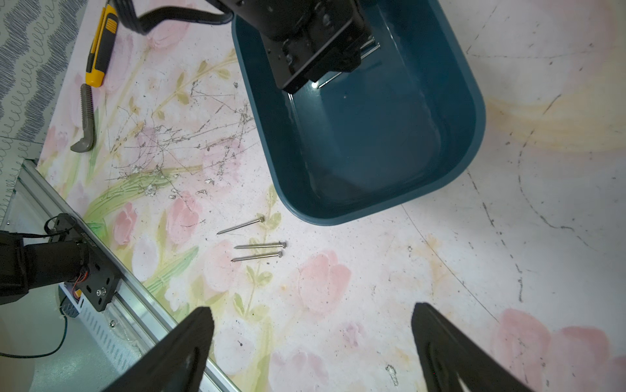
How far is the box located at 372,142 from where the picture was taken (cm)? Approx. 23.0cm
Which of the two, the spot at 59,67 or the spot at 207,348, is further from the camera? The spot at 59,67
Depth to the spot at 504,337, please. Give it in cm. Approx. 18.6cm
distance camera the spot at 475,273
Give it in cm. Approx. 19.5cm
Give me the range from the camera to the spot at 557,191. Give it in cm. Approx. 17.9cm
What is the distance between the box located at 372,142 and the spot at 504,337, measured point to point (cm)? Approx. 19.6cm
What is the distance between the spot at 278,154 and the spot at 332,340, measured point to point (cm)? Approx. 19.3cm
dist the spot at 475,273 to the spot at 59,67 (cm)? Approx. 81.5cm
